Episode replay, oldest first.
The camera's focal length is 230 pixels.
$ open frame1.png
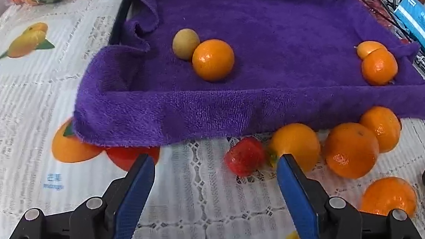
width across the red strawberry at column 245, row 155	0.025 m
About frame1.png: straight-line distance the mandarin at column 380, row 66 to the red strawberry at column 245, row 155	0.176 m
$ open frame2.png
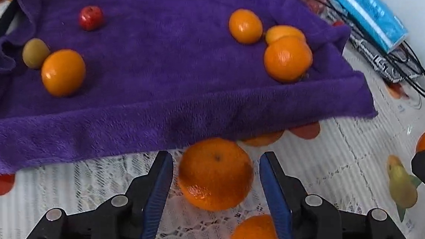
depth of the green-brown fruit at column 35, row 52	0.136 m
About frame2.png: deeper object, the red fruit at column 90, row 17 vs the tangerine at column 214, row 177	the red fruit
